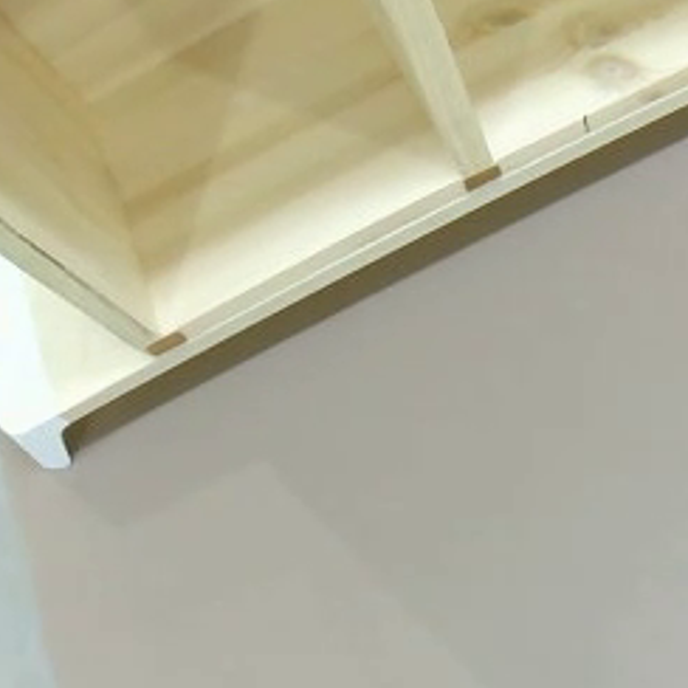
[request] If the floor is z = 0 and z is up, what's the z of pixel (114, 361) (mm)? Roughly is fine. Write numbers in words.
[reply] Fifty-six millimetres
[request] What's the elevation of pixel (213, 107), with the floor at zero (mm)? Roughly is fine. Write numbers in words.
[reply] Seventy-one millimetres
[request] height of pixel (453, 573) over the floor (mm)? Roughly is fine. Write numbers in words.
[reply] Zero millimetres
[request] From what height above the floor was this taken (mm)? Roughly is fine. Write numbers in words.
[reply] Five hundred nineteen millimetres
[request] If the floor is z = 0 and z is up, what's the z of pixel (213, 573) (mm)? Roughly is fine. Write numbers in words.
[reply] Zero millimetres
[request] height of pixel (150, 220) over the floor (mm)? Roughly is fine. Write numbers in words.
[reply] Seventy-one millimetres
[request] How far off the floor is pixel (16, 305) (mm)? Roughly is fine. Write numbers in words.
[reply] Fifty-six millimetres
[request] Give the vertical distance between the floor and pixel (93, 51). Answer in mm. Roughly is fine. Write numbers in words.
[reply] One hundred nine millimetres
